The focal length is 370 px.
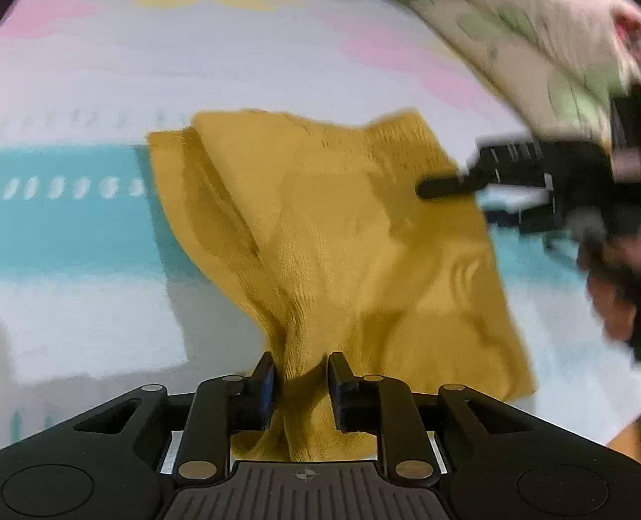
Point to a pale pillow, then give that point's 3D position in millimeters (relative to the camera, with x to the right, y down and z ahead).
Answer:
[531,32], at (436, -472, 555)

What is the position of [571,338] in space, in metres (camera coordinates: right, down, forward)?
(0.242, 0.072, 0.288)

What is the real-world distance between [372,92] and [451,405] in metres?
0.378

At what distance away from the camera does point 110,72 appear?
0.825ft

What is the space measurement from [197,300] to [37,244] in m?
0.097

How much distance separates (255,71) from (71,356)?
30.2 cm

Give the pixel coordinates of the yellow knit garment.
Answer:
[338,244]

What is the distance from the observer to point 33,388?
11.9 centimetres

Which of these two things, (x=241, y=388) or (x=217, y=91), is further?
(x=217, y=91)

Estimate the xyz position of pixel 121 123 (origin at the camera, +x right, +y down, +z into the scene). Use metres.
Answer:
(-0.140, -0.100, 0.223)

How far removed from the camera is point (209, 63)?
0.307 metres

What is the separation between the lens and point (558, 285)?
0.326 m

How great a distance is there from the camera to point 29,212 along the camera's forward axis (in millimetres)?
160

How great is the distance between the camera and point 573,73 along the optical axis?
0.503 meters

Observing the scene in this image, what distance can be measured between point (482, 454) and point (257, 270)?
14.1cm

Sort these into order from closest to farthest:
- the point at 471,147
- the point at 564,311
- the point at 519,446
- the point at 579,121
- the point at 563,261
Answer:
the point at 519,446, the point at 564,311, the point at 563,261, the point at 471,147, the point at 579,121

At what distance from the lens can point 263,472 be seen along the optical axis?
5.9 centimetres

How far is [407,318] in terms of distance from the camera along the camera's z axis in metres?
0.195

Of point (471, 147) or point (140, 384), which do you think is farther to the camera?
point (471, 147)
